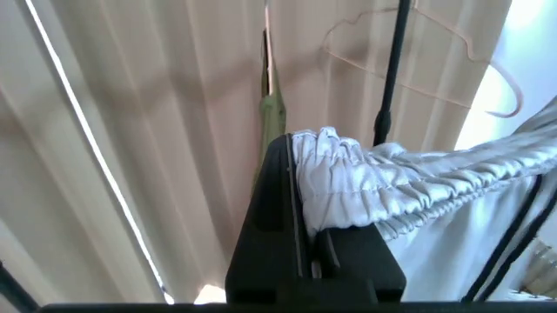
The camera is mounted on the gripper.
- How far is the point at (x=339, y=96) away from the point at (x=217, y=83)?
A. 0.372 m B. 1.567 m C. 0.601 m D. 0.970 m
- A. 0.372 m
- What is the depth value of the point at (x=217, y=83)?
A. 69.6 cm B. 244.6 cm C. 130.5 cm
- A. 69.6 cm
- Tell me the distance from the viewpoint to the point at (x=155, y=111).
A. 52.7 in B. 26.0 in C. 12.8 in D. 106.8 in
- B. 26.0 in
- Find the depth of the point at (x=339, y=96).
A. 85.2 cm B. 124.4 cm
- A. 85.2 cm
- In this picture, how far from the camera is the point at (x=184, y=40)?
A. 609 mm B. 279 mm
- A. 609 mm
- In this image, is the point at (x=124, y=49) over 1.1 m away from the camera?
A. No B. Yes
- A. No
